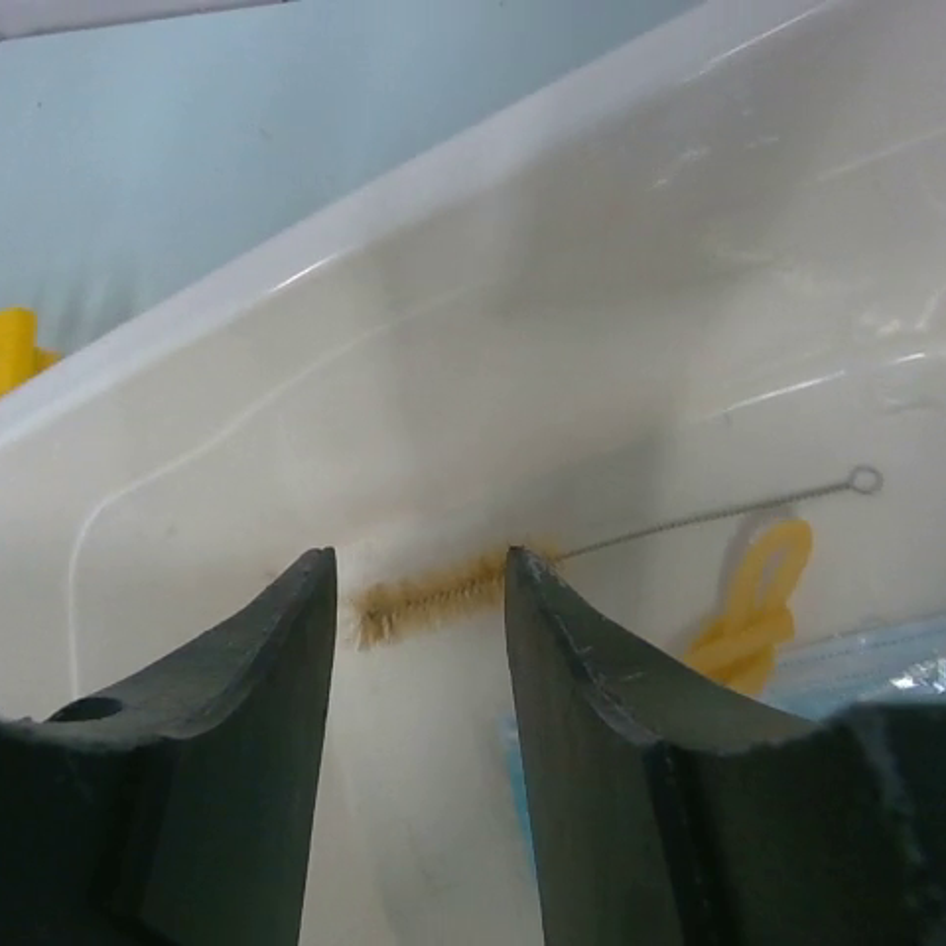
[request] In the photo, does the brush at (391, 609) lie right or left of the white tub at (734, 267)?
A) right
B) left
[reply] B
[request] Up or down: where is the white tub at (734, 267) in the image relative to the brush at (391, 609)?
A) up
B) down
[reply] A
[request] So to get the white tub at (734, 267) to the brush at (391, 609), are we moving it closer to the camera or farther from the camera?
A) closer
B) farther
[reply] B
